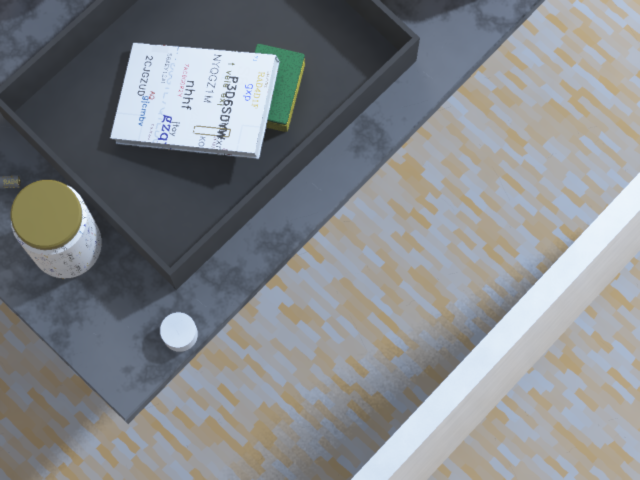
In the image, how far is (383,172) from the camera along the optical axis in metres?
2.52

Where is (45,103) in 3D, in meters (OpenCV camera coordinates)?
(-0.328, -0.163, 1.831)

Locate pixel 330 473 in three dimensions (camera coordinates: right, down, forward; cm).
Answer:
(1.6, 36.7, 240.3)

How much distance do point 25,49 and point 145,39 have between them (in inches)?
5.74

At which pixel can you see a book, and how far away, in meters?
(195,100), 1.788 meters

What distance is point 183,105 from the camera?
178.9 centimetres

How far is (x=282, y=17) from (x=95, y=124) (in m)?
0.26

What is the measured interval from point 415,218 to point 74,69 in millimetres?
820

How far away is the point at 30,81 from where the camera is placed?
179.8 cm

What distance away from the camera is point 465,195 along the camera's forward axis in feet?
8.25

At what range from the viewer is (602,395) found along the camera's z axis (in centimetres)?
243.2

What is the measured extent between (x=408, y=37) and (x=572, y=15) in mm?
883

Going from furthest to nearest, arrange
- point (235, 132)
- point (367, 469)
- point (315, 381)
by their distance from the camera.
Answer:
1. point (315, 381)
2. point (235, 132)
3. point (367, 469)

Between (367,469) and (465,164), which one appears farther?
(465,164)

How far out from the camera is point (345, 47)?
1.85 meters

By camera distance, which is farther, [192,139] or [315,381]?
[315,381]

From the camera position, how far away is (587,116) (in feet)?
8.36

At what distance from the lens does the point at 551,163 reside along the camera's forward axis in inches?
99.49
